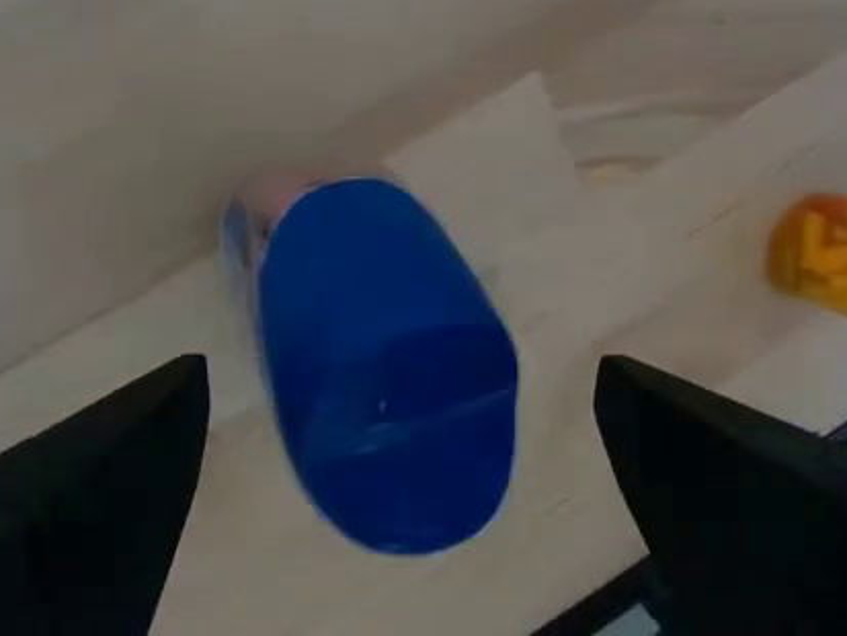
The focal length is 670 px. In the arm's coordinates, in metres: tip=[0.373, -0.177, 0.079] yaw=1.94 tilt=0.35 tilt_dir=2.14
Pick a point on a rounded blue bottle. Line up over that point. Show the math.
Rounded blue bottle: at (376, 360)
Going straight down, the gripper lands at: (410, 389)
Offset right in the image ≈ -0.007 m
Offset up in the image ≈ 0.008 m
Image right, in the arm's axes = (cos(yaw), sin(yaw)) = (cos(1.94), sin(1.94)) = (-0.361, 0.933)
Image up, in the arm's axes = (-sin(yaw), cos(yaw)) = (-0.933, -0.361)
Move = offset right · image right + offset up · image up = -0.007 · (-0.361, 0.933) + 0.008 · (-0.933, -0.361) = (-0.005, -0.009) m
Target = tip + move = (0.373, -0.177) + (-0.005, -0.009) = (0.368, -0.186) m
Distance to move = √((-0.005)² + (-0.009)²) = 0.010 m
Lined up to begin with (within 0.02 m)? 0.010 < 0.02, so yes
